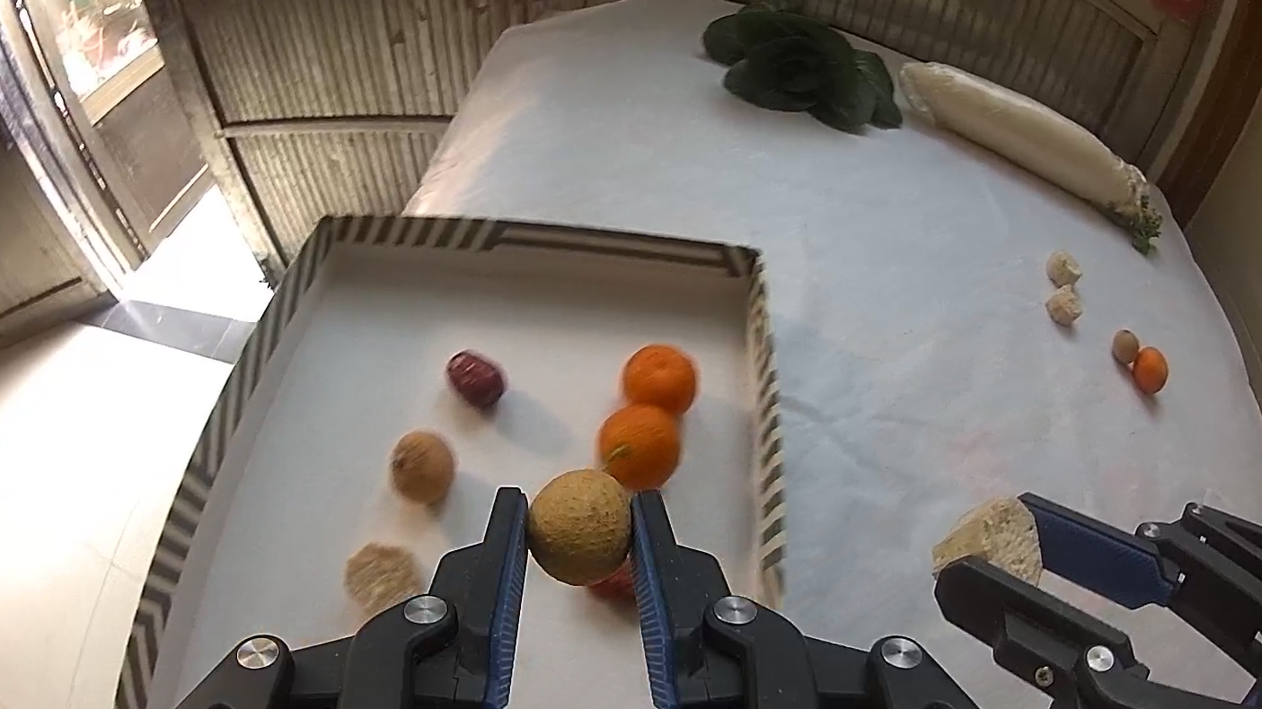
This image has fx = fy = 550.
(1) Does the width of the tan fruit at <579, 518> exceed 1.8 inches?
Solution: No
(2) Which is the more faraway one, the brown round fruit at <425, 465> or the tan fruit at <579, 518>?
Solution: The brown round fruit
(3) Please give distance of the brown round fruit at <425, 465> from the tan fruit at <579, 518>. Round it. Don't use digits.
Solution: Four inches
